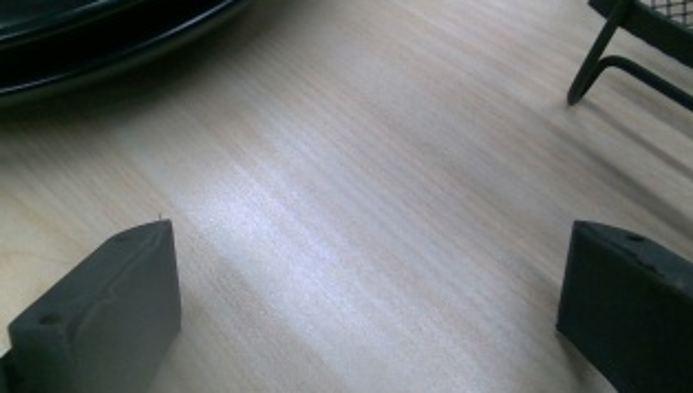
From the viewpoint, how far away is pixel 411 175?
12.0 cm

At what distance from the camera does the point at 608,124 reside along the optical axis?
13.0cm

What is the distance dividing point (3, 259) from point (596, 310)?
4.84 inches

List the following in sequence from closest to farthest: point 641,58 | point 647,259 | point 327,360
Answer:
1. point 647,259
2. point 327,360
3. point 641,58

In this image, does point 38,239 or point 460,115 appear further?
point 460,115

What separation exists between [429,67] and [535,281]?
6.7 cm

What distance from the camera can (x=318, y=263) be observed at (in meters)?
0.107

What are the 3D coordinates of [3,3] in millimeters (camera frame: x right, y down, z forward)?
(-87, -49, 119)

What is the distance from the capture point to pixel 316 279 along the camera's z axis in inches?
4.15

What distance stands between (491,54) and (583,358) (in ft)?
0.285

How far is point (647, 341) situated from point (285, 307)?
0.065 metres

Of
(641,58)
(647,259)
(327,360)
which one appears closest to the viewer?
(647,259)

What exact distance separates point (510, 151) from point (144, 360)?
98mm

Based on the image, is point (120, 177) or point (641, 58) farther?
point (641, 58)

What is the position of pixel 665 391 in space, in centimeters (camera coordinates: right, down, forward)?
(4.5, 2.7, 6.8)

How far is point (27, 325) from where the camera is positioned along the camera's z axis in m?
0.053

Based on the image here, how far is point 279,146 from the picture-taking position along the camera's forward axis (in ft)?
0.406

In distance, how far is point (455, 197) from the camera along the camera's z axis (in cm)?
11.7

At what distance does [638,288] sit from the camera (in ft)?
0.234

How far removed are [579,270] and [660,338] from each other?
0.060ft

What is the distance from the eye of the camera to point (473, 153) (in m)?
0.124

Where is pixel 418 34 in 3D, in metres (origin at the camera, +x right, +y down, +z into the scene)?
(0.021, -0.048, 0.147)

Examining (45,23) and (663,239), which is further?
(663,239)
